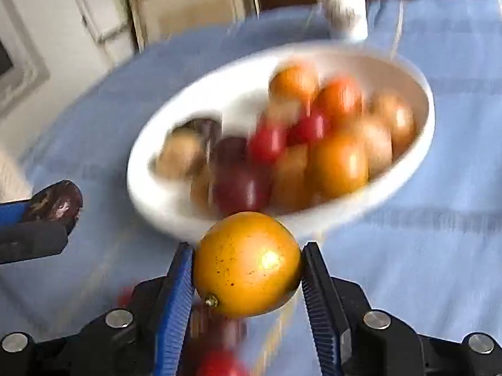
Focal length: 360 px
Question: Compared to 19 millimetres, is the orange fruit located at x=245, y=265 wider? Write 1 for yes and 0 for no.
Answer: 1

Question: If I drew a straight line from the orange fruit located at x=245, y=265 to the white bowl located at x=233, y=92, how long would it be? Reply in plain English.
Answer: Straight-line distance, the orange fruit located at x=245, y=265 to the white bowl located at x=233, y=92: 301 millimetres.

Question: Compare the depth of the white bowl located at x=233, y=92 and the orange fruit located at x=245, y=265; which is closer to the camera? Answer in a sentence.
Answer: Of the two, the white bowl located at x=233, y=92 and the orange fruit located at x=245, y=265, the one nearest the camera is the orange fruit.

